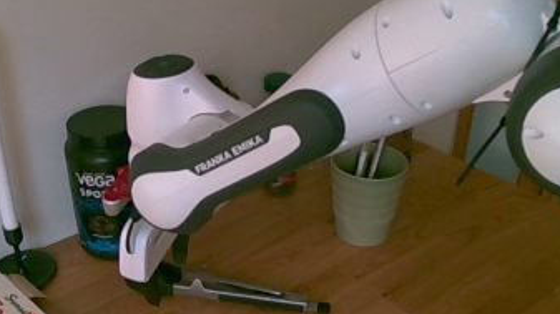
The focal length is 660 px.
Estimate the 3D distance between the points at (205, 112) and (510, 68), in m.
0.329
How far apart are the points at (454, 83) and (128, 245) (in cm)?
42.4
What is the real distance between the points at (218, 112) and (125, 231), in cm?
18.9
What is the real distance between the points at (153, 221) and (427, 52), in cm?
31.9
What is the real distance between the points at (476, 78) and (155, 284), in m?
0.518
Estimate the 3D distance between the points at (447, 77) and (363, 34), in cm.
7.9
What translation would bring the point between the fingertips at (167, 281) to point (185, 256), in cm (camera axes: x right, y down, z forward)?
2.5, -3.4, 1.7
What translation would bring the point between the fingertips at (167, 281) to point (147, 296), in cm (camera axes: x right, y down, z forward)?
-2.4, 1.3, -4.5
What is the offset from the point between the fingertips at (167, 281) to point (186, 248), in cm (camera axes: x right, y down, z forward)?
2.8, -4.6, 1.1
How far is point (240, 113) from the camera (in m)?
0.723
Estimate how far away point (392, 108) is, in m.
0.539
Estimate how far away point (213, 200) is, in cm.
63.2
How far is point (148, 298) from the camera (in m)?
0.907
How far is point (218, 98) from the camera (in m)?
0.728
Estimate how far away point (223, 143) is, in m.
0.597
